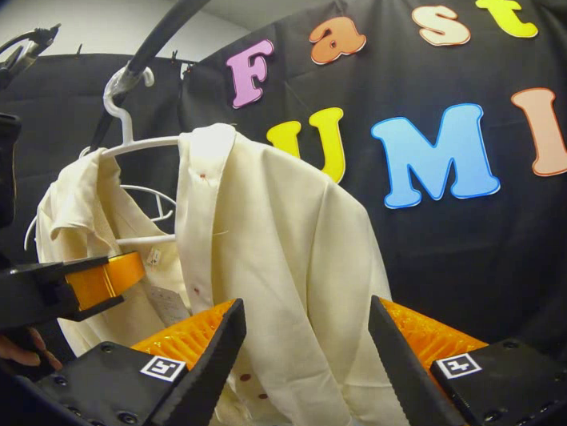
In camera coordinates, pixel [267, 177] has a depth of 19.6 cm.
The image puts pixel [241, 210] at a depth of 18.2 cm.
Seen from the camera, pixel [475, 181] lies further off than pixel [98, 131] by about 28.1 cm.
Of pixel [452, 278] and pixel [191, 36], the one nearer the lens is pixel [452, 278].
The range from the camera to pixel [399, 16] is 57.7 cm.
